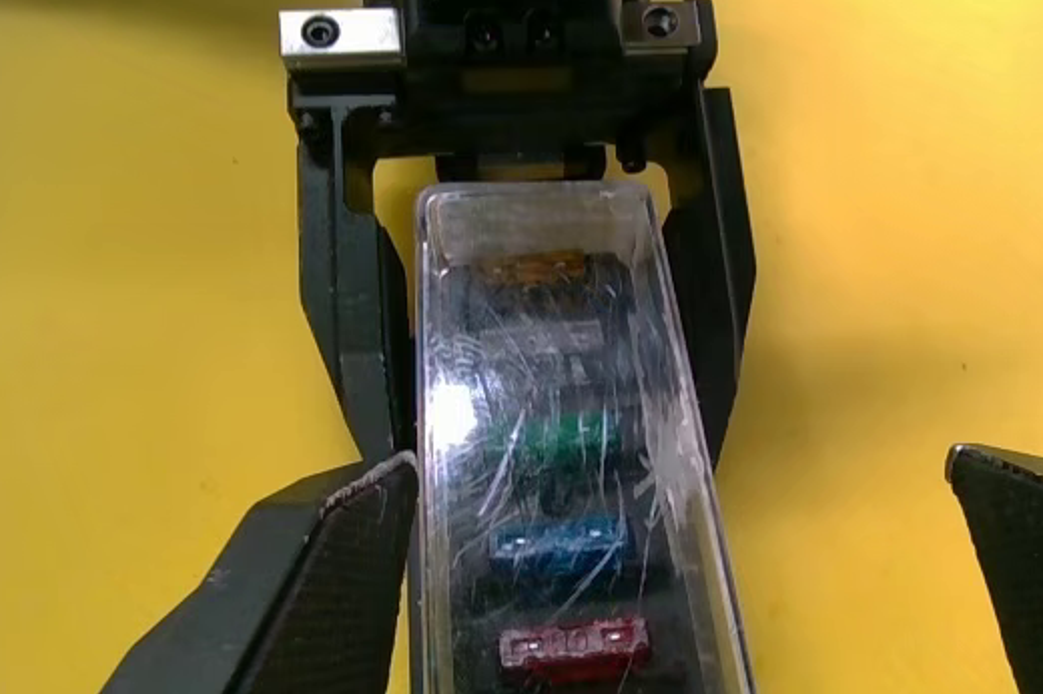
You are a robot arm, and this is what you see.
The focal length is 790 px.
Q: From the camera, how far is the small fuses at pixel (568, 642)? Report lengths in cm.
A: That's 10.9 centimetres.
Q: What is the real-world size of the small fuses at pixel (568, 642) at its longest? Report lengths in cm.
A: Probably 2.0 centimetres.
